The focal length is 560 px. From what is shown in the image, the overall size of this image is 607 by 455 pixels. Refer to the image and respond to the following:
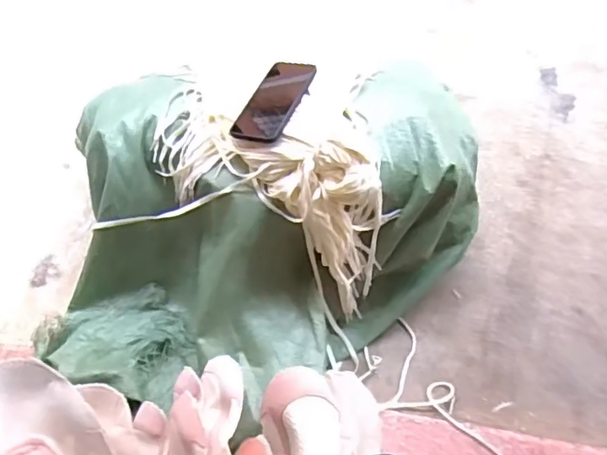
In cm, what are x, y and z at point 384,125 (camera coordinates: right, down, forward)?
(12.9, -16.3, 88.7)

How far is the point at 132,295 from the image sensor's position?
0.987m

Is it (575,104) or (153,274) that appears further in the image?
(575,104)

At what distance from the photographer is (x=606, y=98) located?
1.411 metres

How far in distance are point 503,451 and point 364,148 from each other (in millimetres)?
509

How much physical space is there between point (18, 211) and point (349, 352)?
1232 mm

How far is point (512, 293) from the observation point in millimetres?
1036

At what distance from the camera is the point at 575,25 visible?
1640mm

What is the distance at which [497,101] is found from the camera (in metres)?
1.406

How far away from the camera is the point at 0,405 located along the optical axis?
0.494m

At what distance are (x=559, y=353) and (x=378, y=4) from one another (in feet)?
3.546

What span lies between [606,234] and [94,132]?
1000mm

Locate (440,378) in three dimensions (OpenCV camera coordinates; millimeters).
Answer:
(230, 255, 944)

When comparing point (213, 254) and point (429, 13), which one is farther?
point (429, 13)

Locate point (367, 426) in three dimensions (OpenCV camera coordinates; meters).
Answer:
(0.071, 0.219, 0.613)

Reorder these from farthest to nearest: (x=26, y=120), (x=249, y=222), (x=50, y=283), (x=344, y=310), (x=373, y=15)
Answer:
(x=26, y=120)
(x=373, y=15)
(x=50, y=283)
(x=344, y=310)
(x=249, y=222)

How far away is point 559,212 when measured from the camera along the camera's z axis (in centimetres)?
116.6

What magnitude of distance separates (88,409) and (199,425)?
204 mm

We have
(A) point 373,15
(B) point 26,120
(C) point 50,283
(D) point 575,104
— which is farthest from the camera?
(B) point 26,120

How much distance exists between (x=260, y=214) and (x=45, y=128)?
1.368 m

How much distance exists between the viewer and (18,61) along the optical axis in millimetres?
1903

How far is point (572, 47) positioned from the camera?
157.6 cm

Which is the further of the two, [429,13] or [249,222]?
[429,13]
